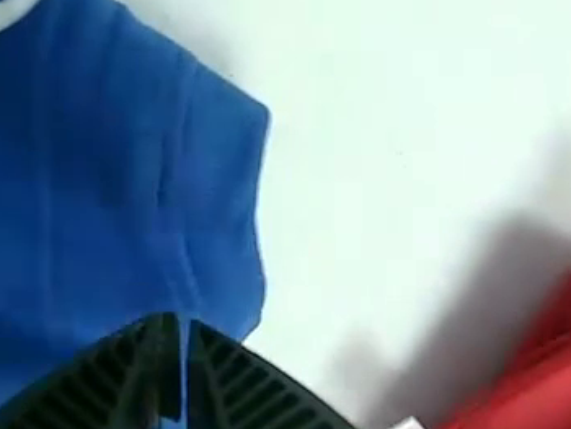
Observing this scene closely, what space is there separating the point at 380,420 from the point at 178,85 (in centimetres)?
10.1

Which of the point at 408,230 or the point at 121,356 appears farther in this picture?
the point at 408,230

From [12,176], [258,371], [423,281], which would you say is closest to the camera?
[258,371]

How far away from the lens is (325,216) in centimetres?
18.2

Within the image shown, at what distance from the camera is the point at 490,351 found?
19.8cm

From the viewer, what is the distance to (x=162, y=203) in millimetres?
161

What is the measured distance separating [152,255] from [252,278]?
0.024 metres

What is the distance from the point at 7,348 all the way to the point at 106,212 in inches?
1.47

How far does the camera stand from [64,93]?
0.156 m

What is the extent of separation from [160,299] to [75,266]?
2.0 centimetres

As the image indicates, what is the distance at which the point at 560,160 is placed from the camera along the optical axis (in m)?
0.193

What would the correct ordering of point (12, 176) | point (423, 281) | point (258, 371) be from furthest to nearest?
point (423, 281) → point (12, 176) → point (258, 371)

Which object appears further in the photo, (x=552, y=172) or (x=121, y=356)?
(x=552, y=172)

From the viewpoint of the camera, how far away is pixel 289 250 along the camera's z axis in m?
0.181

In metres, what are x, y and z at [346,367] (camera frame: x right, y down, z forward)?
(0.016, 0.039, 0.190)

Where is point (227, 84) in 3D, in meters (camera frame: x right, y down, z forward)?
(-0.013, -0.030, 0.168)

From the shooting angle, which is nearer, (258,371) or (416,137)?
(258,371)

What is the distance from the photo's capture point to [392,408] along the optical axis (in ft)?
0.638

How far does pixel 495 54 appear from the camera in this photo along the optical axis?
184mm

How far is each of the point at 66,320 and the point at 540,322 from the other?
118 mm

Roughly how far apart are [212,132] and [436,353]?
0.084 m

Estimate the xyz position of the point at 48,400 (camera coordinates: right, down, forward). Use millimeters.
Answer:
(-34, 27, 103)

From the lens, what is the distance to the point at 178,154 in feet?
0.526
